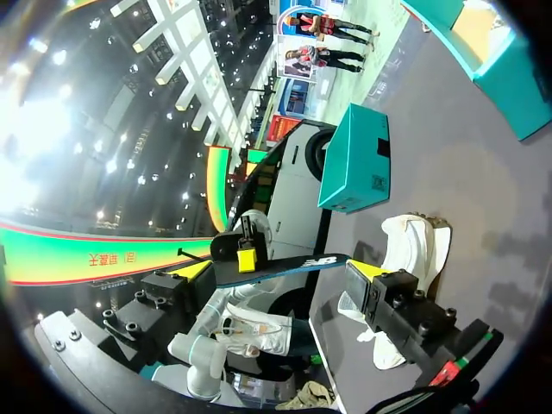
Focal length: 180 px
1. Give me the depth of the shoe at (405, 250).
I'd estimate 0.22m.
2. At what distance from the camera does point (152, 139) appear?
Approximately 4.71m.
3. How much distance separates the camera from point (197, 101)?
Estimated at 5.97m.
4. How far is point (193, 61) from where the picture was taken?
That's 4.70m.
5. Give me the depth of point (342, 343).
The depth is 0.43m.
